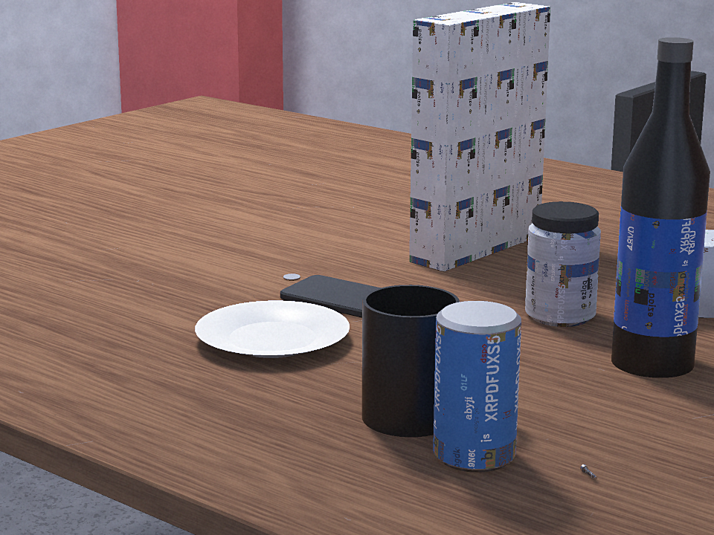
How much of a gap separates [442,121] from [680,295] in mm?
373

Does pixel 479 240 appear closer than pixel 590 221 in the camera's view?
No

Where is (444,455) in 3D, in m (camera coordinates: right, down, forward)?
(0.069, 0.147, 1.151)

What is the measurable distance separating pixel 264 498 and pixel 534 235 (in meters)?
0.463

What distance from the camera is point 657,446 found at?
3.910 ft

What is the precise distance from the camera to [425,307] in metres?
1.251

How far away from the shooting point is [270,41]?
3753 millimetres

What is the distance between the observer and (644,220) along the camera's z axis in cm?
129.0

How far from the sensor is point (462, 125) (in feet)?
5.191

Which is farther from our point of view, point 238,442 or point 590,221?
point 590,221

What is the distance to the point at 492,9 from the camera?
5.359ft

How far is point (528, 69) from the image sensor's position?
1.650m

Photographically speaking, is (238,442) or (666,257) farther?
(666,257)

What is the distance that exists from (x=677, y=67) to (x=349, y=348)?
0.400 meters

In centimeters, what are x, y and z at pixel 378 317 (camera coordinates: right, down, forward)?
(1.7, 4.1, 118.6)

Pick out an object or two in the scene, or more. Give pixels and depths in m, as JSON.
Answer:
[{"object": "box", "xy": [477, 131], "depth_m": 1.603}, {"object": "can", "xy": [476, 386], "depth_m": 1.119}]

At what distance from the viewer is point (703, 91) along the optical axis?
143.67 inches

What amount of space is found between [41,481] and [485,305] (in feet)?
6.573
